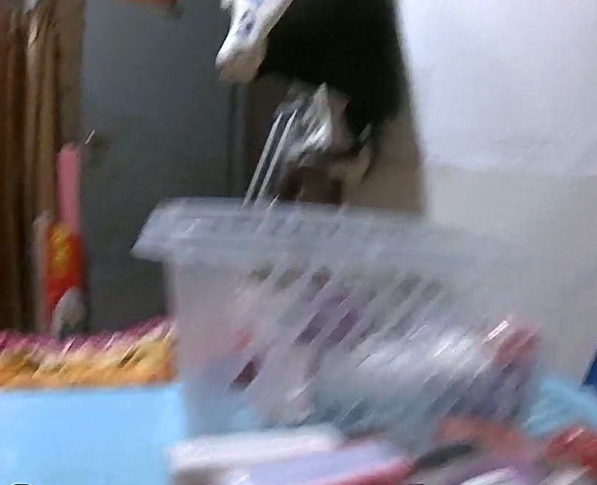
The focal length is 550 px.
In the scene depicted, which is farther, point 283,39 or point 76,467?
point 283,39

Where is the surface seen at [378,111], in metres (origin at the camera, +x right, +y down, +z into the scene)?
(0.214, -0.348, 1.400)

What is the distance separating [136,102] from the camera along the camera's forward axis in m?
2.533

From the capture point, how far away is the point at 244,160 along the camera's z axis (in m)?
2.779

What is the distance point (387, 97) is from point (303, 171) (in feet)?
1.747

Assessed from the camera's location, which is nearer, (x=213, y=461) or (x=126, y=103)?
(x=213, y=461)

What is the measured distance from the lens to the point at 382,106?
1.383 meters

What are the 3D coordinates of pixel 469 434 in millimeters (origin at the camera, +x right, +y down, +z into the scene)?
(99, 103, 284)

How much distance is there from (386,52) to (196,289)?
4.143ft

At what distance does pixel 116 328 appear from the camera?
2.590 m

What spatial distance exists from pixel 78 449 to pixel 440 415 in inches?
8.46

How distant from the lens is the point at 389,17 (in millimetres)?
1392

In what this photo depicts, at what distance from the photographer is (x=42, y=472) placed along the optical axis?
243 millimetres

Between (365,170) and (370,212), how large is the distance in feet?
0.394

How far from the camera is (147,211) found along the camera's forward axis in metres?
2.618

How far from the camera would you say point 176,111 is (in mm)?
2626

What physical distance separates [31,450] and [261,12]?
110.3 centimetres

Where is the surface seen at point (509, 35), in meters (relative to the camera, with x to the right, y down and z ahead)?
(0.452, -0.457, 1.046)

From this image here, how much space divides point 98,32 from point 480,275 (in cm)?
258.4

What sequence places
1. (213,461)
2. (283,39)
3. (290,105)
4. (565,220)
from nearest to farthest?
(213,461) < (565,220) < (283,39) < (290,105)

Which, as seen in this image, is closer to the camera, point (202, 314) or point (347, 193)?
point (202, 314)

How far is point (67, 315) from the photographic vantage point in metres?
2.352

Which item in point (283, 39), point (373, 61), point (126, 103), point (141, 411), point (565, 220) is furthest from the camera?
point (126, 103)
